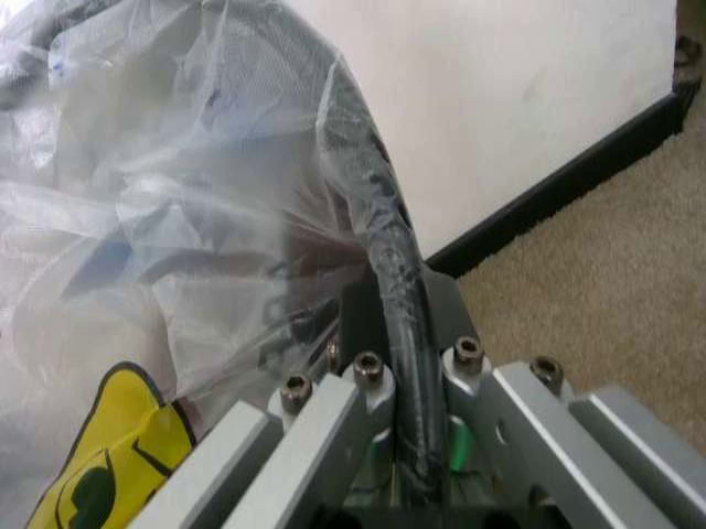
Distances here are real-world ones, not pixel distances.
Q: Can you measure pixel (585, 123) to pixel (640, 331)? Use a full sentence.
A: The segment joining pixel (585, 123) and pixel (640, 331) has a length of 20.3 centimeters.
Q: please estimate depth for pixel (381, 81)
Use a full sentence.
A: Pixel (381, 81) is at a depth of 39.5 centimeters.
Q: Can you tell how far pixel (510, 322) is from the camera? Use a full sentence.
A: In this image, the depth of pixel (510, 322) is roughly 46.0 centimeters.
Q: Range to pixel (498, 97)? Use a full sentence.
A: In this image, the depth of pixel (498, 97) is roughly 42.2 centimeters.
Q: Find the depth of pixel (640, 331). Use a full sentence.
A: The estimated depth of pixel (640, 331) from the camera is 38.2 centimeters.
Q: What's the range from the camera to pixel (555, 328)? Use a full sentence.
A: The camera sees pixel (555, 328) at a depth of 42.8 centimeters.
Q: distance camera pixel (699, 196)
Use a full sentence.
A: As far as I can tell, pixel (699, 196) is 42.1 centimeters from the camera.
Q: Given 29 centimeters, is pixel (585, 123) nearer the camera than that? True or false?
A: false
